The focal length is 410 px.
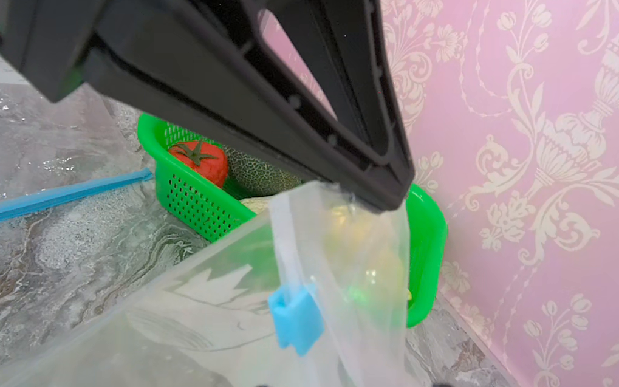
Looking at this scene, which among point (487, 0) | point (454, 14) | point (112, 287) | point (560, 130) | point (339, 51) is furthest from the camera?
point (454, 14)

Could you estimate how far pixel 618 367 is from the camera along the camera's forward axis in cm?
47.8

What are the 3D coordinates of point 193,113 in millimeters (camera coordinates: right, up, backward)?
(-23, 16, -87)

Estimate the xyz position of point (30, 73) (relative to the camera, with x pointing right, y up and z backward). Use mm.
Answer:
(-61, 25, -97)

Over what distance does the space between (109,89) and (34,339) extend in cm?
35.6

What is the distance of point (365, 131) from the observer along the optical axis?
113 mm

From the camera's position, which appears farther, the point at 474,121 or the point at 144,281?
the point at 474,121

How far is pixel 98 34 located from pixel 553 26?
1.788 ft

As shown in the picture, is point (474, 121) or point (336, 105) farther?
point (474, 121)

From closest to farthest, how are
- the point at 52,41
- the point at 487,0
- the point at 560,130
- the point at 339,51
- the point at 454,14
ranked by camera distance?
the point at 52,41
the point at 339,51
the point at 560,130
the point at 487,0
the point at 454,14

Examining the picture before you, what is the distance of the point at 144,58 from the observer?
7.2 cm

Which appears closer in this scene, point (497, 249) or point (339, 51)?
point (339, 51)

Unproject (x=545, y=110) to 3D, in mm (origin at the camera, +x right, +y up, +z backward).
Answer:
(302, 99, -491)

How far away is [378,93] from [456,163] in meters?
0.525

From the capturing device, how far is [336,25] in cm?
10.6

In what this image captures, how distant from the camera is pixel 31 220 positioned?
0.433 meters

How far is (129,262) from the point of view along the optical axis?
44.4cm

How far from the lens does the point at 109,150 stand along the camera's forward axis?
540 millimetres

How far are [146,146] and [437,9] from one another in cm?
43.2

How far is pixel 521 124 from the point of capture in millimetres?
513

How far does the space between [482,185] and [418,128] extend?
13.0 centimetres

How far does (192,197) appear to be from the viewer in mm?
457
